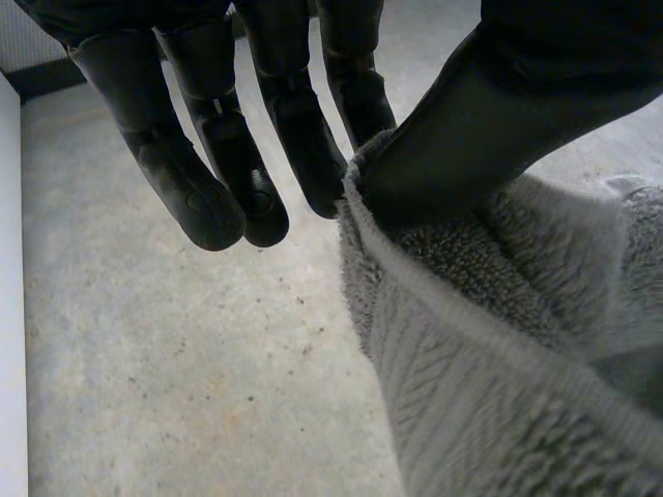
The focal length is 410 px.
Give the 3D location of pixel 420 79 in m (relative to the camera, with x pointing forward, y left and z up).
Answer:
(1.039, -0.225, 0.444)

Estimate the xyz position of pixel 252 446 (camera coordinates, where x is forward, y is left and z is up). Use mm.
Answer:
(547, 108, -264)

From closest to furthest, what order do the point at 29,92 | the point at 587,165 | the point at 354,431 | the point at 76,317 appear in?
the point at 354,431
the point at 76,317
the point at 587,165
the point at 29,92

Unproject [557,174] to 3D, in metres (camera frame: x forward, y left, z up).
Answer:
(0.798, -0.445, 0.153)

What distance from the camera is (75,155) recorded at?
914 mm

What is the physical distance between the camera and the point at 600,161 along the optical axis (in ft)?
2.659

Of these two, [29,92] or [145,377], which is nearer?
[145,377]

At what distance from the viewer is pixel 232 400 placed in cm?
58.3

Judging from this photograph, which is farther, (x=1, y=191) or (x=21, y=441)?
(x=1, y=191)

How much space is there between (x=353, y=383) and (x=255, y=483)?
181mm

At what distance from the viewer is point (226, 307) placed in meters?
0.669

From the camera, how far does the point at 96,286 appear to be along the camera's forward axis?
0.708 metres

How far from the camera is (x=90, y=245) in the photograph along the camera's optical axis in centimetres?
76.1

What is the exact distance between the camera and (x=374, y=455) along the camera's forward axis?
526mm

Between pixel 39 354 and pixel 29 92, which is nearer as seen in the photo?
pixel 39 354

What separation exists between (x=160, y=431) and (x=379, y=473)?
1.010 feet

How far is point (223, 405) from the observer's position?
58.1cm

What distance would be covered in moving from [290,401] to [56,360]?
1.247 ft

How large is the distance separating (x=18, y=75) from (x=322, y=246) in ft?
3.134

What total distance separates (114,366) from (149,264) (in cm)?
18.5

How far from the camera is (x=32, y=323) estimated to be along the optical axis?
2.200ft

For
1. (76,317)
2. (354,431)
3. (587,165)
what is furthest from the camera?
(587,165)

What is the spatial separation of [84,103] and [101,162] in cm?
25.2
